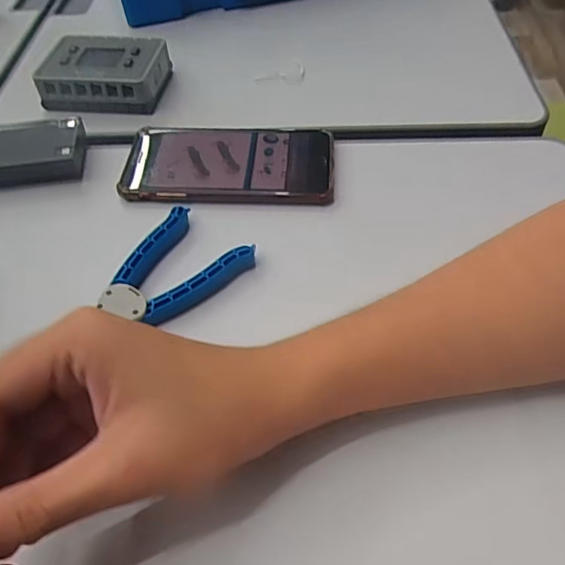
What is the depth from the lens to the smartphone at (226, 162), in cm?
40.8
